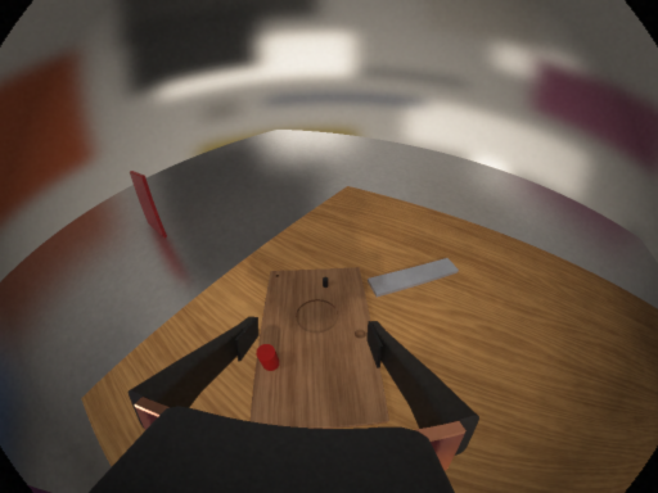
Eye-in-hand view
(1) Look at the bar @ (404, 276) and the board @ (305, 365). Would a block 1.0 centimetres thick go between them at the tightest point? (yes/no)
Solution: no
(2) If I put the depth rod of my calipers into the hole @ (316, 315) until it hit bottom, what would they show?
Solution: 0.3 centimetres
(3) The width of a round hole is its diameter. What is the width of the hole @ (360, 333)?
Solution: 1.1 centimetres
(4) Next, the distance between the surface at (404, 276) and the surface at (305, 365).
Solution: 15.7 centimetres
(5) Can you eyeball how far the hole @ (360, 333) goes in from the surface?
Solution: 0.5 centimetres
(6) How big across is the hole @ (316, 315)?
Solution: 4.2 centimetres
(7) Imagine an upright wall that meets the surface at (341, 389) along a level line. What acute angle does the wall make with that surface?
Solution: 90°
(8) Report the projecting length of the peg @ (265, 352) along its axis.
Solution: 2.1 centimetres
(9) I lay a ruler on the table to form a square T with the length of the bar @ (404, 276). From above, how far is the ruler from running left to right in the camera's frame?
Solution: 74°
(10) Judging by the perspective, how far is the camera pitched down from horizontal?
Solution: 37°
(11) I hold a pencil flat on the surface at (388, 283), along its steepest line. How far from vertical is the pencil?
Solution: 89°
